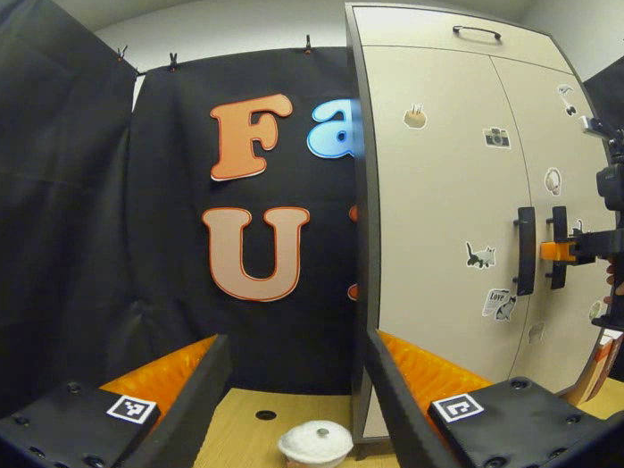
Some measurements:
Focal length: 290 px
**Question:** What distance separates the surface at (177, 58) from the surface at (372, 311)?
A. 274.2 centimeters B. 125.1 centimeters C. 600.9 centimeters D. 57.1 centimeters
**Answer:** B.

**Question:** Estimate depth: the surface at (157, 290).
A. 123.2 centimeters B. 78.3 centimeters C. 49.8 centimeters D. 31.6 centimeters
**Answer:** B.

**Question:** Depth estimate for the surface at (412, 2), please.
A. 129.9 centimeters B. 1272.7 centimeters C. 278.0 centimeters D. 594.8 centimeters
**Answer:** A.

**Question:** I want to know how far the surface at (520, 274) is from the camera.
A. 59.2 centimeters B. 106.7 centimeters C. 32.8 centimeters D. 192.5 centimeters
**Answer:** C.

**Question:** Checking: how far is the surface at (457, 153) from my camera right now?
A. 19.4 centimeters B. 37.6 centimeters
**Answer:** B.

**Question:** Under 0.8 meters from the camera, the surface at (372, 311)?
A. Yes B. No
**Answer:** A.

